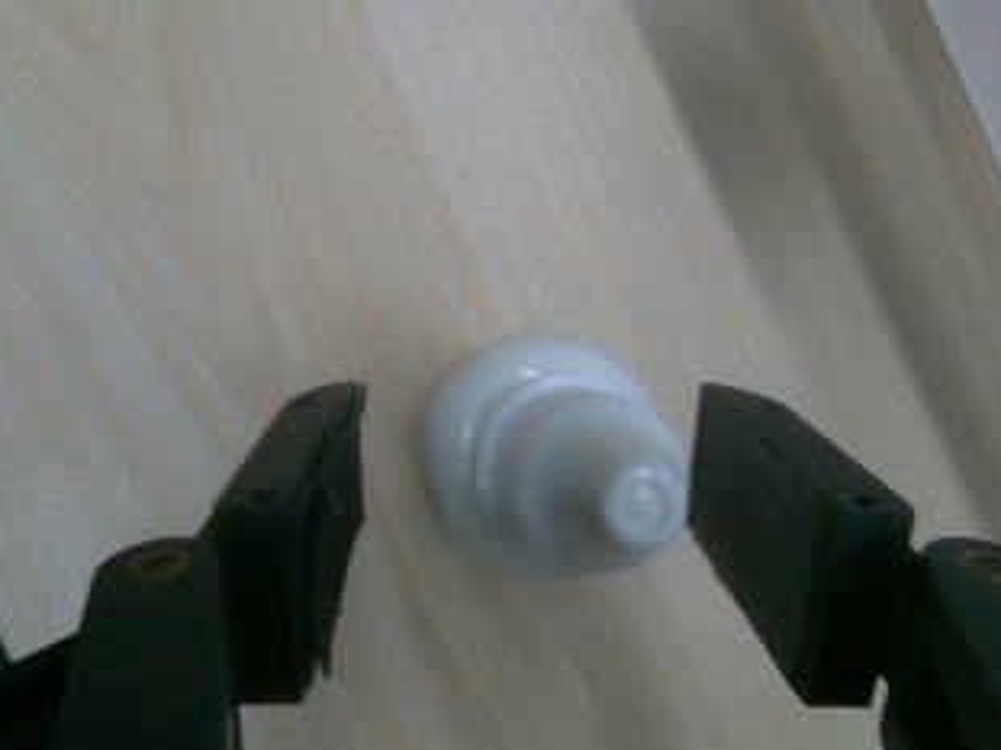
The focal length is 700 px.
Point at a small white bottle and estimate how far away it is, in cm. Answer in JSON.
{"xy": [561, 484], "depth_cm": 11.3}
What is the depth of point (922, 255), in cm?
14.1
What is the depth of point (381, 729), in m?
0.135
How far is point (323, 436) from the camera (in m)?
0.084
